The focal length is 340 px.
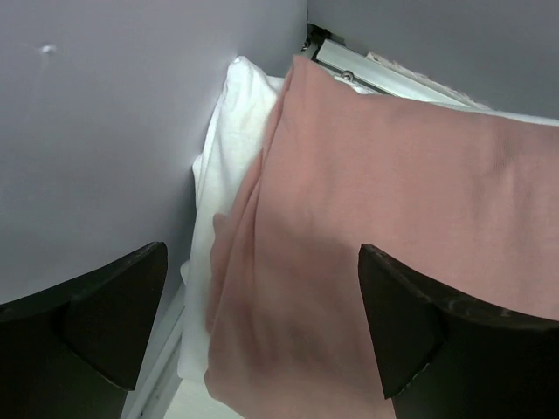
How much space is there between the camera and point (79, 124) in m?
0.129

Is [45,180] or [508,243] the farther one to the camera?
[508,243]

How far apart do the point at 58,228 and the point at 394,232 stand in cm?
17.8

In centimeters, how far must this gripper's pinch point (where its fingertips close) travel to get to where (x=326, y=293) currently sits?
7.6

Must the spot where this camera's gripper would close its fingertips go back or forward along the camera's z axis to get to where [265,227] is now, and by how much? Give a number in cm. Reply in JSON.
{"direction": "forward", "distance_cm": 7.0}

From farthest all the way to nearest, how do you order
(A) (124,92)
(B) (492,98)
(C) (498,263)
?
(B) (492,98), (C) (498,263), (A) (124,92)

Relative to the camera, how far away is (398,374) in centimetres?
10.1

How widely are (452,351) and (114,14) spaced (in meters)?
0.146

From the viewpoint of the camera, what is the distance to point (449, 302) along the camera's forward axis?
0.270 feet

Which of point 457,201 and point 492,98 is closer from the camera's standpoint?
point 457,201

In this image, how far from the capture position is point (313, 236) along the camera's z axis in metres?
0.217

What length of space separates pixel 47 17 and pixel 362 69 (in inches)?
10.86

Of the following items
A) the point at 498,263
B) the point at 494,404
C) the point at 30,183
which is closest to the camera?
the point at 494,404

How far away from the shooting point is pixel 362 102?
8.99 inches

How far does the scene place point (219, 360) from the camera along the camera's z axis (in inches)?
8.16

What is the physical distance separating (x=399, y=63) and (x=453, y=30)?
6.9cm

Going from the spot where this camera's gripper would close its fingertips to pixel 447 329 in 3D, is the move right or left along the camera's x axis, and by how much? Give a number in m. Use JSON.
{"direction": "right", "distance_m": 0.042}

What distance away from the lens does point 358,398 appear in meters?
0.197

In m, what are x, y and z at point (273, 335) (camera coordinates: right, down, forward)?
(0.001, 0.075, 0.208)

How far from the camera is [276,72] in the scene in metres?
0.304

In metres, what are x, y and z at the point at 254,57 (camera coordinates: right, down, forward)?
(-0.013, -0.115, 0.251)

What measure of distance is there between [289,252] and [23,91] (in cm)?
15.5

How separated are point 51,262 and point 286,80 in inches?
6.76

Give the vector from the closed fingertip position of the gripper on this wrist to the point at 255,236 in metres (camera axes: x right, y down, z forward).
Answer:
(-0.006, -0.002, 0.068)

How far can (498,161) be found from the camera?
0.655 ft

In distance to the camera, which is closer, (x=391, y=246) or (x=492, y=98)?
(x=391, y=246)

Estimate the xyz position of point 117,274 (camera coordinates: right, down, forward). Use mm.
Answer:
(-48, 19, 105)
